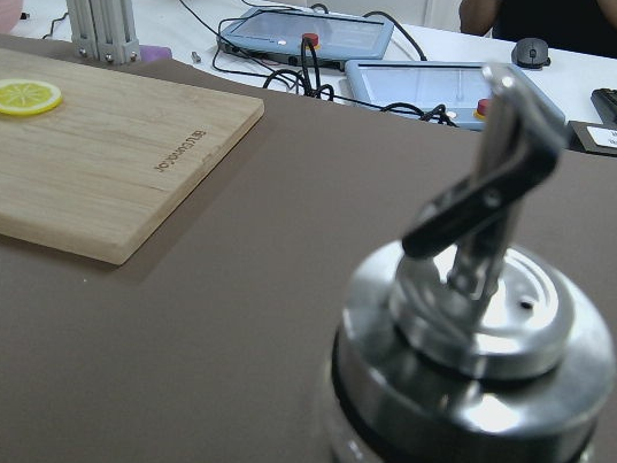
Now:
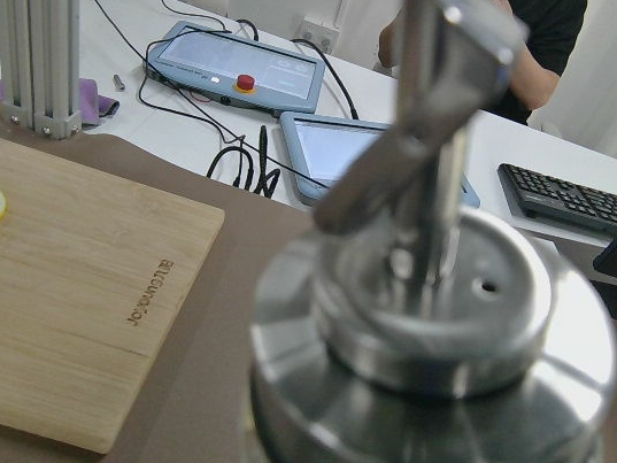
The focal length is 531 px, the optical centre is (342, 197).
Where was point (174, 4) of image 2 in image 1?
[253, 1]
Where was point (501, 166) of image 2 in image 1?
[595, 91]
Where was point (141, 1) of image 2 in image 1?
[224, 2]
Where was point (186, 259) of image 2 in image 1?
[219, 130]
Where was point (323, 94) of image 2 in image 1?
[392, 50]
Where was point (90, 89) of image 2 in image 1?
[163, 52]
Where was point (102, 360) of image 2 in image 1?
[126, 193]
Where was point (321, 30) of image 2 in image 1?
hidden
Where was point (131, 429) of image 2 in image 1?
[149, 249]
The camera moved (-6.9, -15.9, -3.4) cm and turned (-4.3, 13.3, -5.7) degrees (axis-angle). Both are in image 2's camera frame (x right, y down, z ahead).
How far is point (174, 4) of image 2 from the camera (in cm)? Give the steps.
In image 1: (253, 1)
Lens distortion: small
Corrected for the turn = (253, 1) rotated by (4.3, -13.3, 5.7) degrees = (138, -76)
Parallax in y = -76 - 4 = -80 px
Pixels from centre = -76 - 197 = -273 px
Depth = (focal length * move down - pixels from centre * move ahead) / parallax = (531 * (-15.9) - (-273) * (-3.4)) / (-80) = (-8442.9 - 928.2) / (-80) = -9371.1 / (-80) = 117.1 cm
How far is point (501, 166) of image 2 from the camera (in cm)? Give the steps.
In image 1: (595, 91)
Lens distortion: small
Corrected for the turn = (595, 91) rotated by (4.3, -13.3, 5.7) degrees = (470, 77)
Parallax in y = 77 - 166 = -89 px
Pixels from centre = 77 - 197 = -120 px
Depth = (focal length * move down - pixels from centre * move ahead) / parallax = (531 * (-15.9) - (-120) * (-3.4)) / (-89) = (-8442.9 - 408) / (-89) = -8850.9 / (-89) = 99.4 cm
